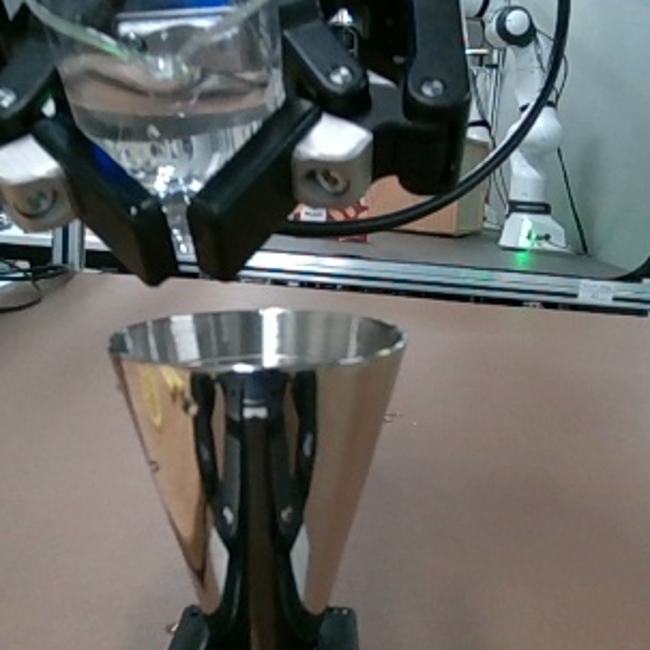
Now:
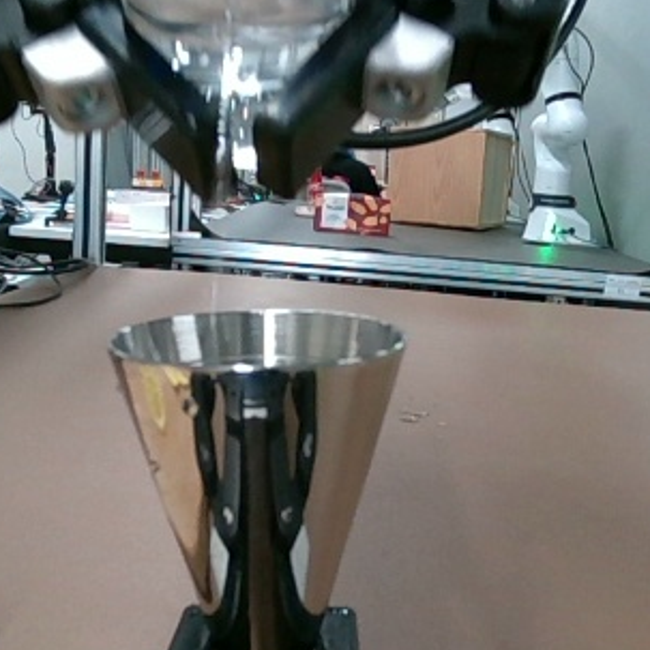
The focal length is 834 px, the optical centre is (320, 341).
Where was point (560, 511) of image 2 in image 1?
[528, 504]
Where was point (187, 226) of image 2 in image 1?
hidden
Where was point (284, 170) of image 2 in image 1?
moved
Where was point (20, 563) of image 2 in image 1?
[6, 554]
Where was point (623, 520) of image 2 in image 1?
[587, 512]
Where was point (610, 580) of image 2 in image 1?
[573, 567]
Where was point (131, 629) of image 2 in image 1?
[115, 615]
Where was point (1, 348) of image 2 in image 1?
out of view
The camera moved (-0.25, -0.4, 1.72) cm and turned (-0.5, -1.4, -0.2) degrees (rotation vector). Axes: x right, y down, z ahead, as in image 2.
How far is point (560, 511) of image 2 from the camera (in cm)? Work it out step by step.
Same point in image 1: (528, 504)
Lens distortion: small
Corrected for the turn = (528, 504) rotated by (0.5, 1.4, 0.2) degrees = (549, 498)
Disparity in y = 498 - 511 = -13 px
Pixels from centre = 498 - 341 = 157 px
Depth = (focal length × move down - pixels from centre × move ahead) / disparity = (834 × (-0.4) - 157 × 1.72) / (-13) = (-333.6 - 270.04) / (-13) = -603.64 / (-13) = 46.4 cm
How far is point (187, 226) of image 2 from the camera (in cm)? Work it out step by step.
Same point in image 1: hidden, so can't triangulate
Depth ≈ 200.6 cm
